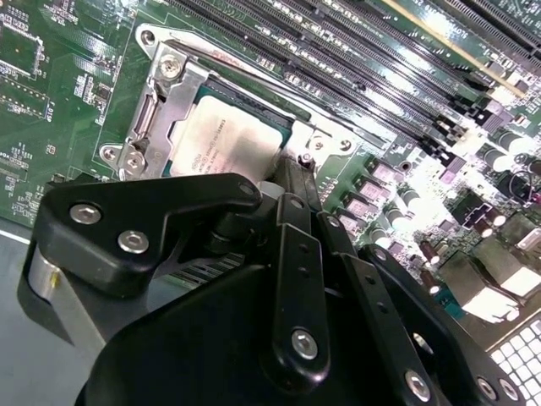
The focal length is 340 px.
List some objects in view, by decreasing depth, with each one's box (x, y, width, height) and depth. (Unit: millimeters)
- cylindrical capacitor: [419, 270, 22, 25], 185 mm
- cylindrical capacitor: [419, 241, 21, 24], 178 mm
- cylindrical capacitor: [370, 228, 22, 22], 175 mm
- cylindrical capacitor: [473, 219, 20, 20], 166 mm
- cylindrical capacitor: [385, 208, 25, 23], 166 mm
- cylindrical capacitor: [485, 208, 21, 19], 161 mm
- cylindrical capacitor: [401, 189, 22, 24], 161 mm
- cylindrical capacitor: [527, 160, 14, 17], 159 mm
- cylindrical capacitor: [484, 148, 28, 24], 150 mm
- cylindrical capacitor: [497, 131, 34, 24], 146 mm
- green motherboard: [0, 0, 541, 272], 142 mm
- black RAM slot: [434, 0, 107, 74], 128 mm

